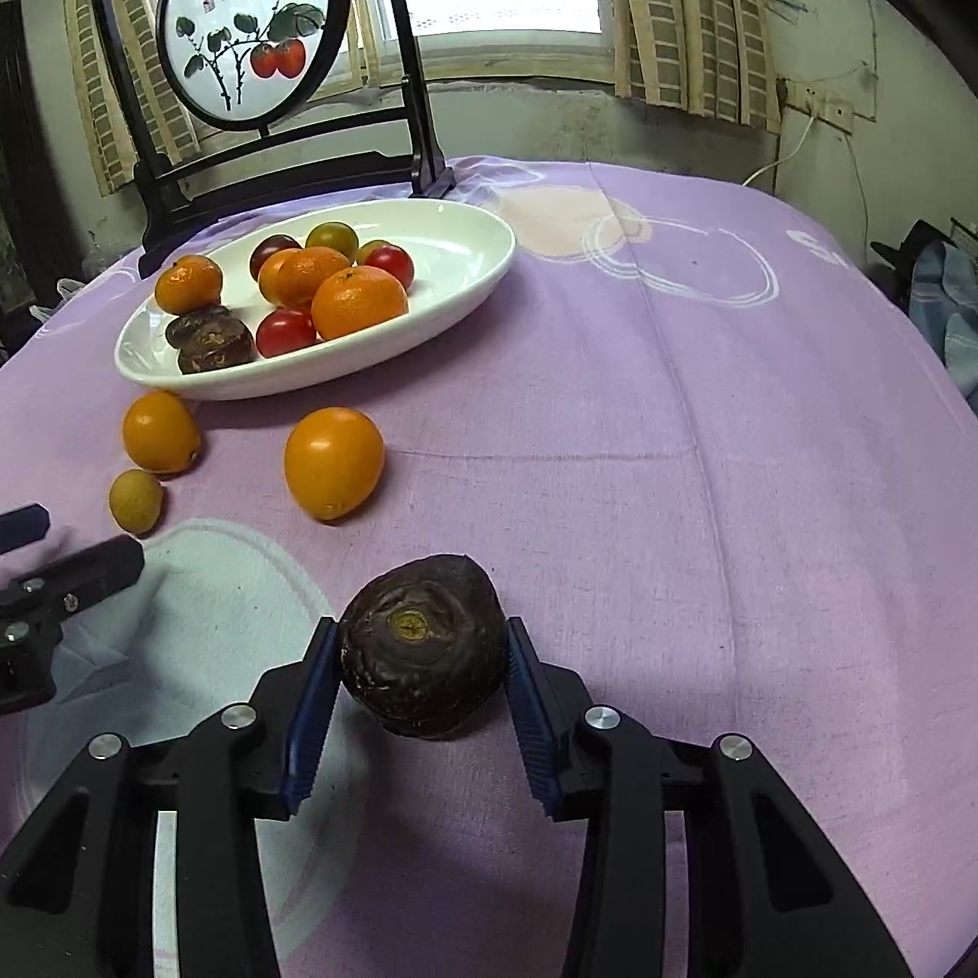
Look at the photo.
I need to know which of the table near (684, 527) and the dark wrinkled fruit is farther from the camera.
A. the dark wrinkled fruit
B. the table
B. the table
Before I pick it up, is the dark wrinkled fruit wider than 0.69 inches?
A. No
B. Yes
B. Yes
